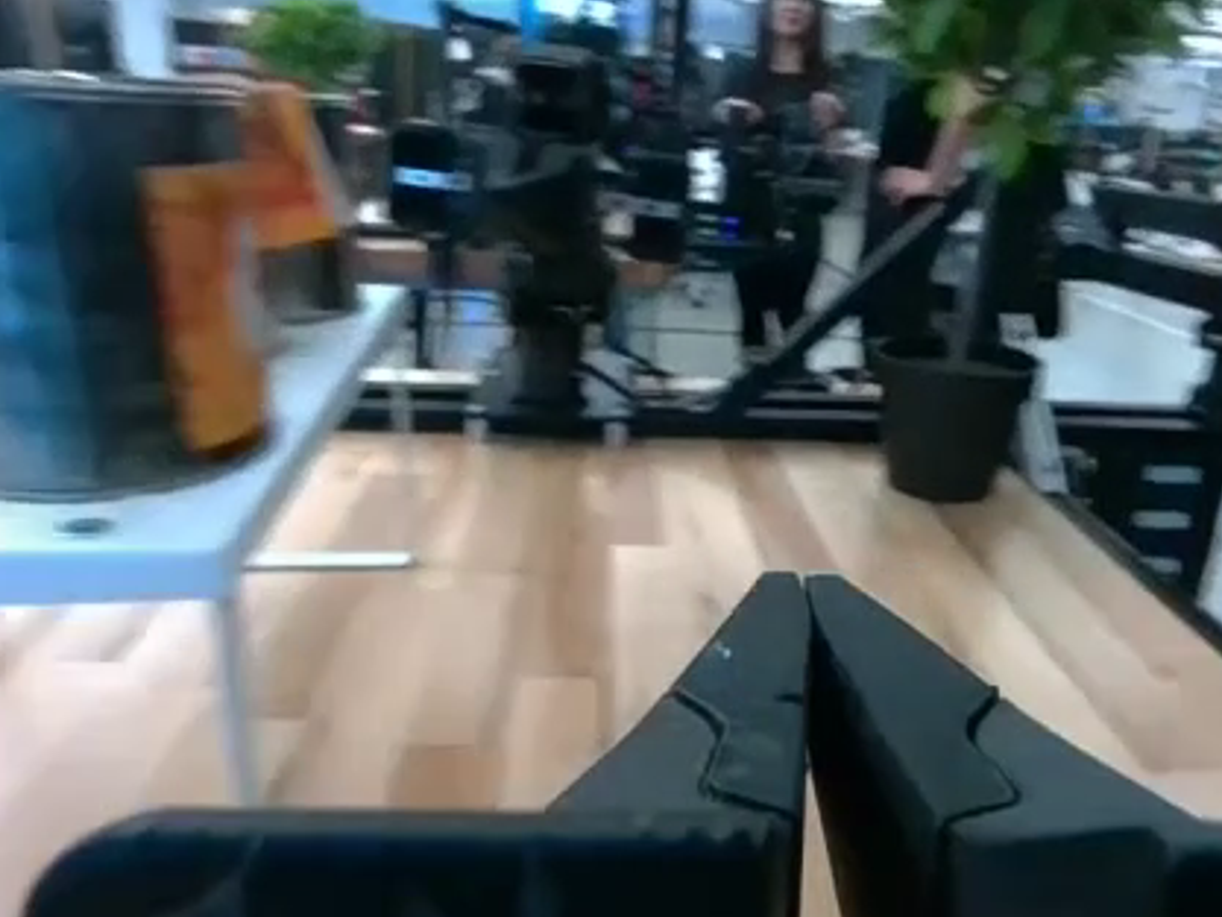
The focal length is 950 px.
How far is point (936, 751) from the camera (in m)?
0.067
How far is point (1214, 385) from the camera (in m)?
0.848
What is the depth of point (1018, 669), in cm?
42.9
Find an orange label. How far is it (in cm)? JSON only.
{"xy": [197, 209], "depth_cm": 21.5}
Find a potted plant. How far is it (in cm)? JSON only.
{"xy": [1024, 13], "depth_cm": 59.5}
